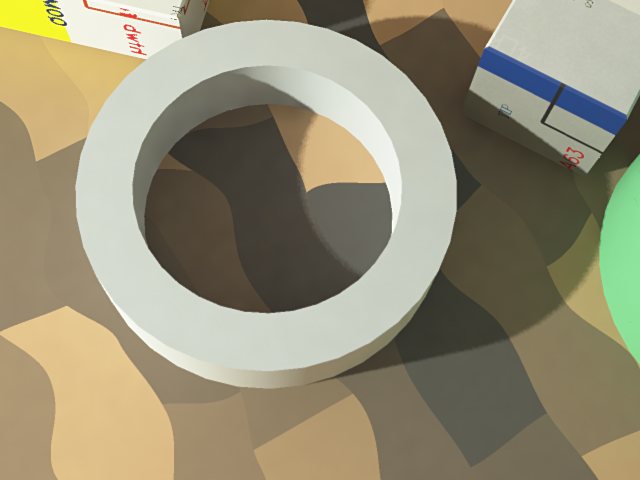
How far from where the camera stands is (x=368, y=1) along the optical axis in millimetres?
315

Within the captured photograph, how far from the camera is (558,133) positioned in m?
0.282

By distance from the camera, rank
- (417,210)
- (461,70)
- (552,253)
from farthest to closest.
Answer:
(461,70), (552,253), (417,210)

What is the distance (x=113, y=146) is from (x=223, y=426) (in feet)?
0.280

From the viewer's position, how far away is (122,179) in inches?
10.40

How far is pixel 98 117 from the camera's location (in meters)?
0.270

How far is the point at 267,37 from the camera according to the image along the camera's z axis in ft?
0.923

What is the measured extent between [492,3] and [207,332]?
0.499 feet

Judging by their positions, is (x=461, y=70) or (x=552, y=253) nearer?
(x=552, y=253)

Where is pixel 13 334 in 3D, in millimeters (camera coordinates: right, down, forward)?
(-89, 27, 272)

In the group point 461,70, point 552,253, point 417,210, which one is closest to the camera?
point 417,210

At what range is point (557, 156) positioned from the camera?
29.3 cm

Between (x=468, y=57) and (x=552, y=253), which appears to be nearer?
(x=552, y=253)

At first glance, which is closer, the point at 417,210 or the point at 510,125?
the point at 417,210

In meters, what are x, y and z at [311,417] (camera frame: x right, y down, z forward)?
(-0.002, 0.051, 0.267)

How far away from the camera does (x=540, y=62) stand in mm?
263

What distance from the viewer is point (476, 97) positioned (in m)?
0.288

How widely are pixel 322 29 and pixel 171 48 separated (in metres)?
0.046

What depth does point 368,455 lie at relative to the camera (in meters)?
0.264

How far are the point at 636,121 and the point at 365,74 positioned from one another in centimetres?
9.3

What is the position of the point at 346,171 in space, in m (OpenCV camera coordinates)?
(0.008, -0.021, 0.294)

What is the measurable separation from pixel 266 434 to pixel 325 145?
0.092 m

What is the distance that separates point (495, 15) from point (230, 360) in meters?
0.151
